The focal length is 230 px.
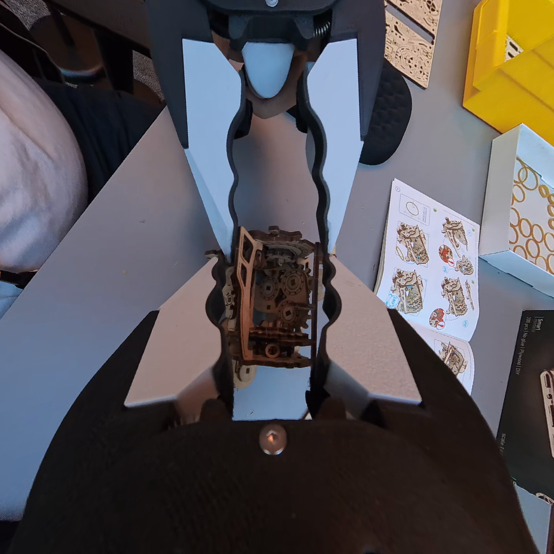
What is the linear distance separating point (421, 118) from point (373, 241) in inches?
7.39

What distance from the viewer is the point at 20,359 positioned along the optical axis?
0.151 metres

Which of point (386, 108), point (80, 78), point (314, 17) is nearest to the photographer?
point (314, 17)

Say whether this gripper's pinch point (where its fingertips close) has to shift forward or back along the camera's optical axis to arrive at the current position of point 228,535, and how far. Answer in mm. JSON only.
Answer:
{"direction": "back", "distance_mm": 115}

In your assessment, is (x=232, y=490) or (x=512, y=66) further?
(x=512, y=66)

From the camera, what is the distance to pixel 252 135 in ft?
0.726

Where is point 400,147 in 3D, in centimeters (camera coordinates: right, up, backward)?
(14.8, 15.5, -27.8)

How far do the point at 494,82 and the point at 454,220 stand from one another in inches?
6.77

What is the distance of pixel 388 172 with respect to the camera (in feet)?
0.877

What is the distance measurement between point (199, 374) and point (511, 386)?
1.258 ft

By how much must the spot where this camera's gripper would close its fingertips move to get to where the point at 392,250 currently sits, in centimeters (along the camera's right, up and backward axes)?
(12.4, 1.4, -9.2)

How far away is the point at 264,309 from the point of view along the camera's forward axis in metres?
0.154

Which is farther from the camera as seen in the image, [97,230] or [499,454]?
[97,230]

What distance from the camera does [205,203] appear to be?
12.7 cm

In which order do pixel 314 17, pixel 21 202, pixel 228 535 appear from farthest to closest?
1. pixel 21 202
2. pixel 314 17
3. pixel 228 535

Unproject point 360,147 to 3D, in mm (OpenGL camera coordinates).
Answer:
(43, 67, -121)

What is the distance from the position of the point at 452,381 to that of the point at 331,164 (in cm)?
10.7

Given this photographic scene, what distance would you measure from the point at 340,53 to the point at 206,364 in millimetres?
141

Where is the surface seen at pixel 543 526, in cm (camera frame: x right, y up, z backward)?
(31.1, -29.1, -27.1)

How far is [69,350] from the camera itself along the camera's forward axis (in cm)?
15.9

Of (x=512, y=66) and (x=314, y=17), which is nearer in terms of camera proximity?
(x=314, y=17)

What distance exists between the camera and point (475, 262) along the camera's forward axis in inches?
11.29

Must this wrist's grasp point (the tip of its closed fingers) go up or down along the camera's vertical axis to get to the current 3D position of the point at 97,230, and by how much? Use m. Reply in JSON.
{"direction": "up", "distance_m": 0.021}

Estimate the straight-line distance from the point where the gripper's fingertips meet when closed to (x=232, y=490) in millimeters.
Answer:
122

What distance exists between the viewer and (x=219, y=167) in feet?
0.381

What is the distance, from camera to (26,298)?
156 millimetres

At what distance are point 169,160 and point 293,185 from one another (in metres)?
0.112
